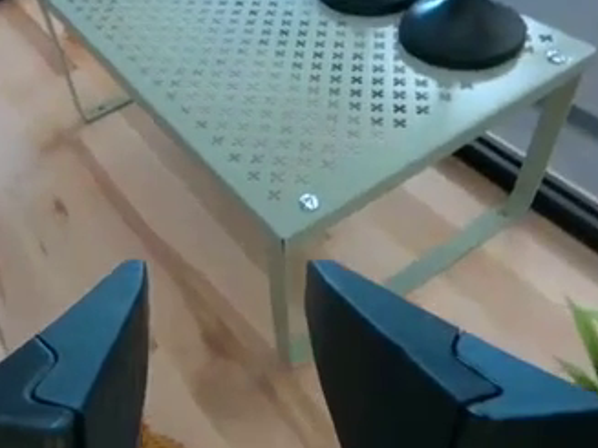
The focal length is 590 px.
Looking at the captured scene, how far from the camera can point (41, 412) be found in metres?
0.054

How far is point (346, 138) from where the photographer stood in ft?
1.004

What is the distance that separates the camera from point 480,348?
78 millimetres

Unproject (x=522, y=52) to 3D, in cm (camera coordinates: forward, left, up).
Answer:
(34.9, -11.9, 9.4)

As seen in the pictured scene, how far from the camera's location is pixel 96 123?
1.695 ft

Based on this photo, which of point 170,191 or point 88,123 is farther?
point 88,123

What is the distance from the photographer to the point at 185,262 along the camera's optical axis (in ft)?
1.386

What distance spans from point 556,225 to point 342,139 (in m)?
0.214

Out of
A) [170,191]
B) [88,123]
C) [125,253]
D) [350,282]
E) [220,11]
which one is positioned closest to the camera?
[350,282]

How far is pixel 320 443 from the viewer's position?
0.348 m

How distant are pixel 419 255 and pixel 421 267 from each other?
0.011 meters

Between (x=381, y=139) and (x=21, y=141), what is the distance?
0.350 meters

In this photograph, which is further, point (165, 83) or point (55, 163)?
point (55, 163)

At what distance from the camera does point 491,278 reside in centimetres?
42.1

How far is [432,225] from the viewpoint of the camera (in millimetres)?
449

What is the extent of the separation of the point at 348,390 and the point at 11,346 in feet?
1.146

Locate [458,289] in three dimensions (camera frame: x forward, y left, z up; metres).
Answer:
(0.416, -0.099, -0.042)

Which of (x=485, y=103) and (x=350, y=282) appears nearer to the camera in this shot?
(x=350, y=282)

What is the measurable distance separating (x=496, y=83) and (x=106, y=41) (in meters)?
0.230

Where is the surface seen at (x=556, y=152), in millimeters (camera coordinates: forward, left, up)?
(1695, -653, 189)

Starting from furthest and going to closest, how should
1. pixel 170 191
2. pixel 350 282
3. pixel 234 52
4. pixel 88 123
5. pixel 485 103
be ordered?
1. pixel 88 123
2. pixel 170 191
3. pixel 234 52
4. pixel 485 103
5. pixel 350 282

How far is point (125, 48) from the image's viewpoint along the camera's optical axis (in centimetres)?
35.9

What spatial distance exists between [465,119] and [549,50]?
0.078m
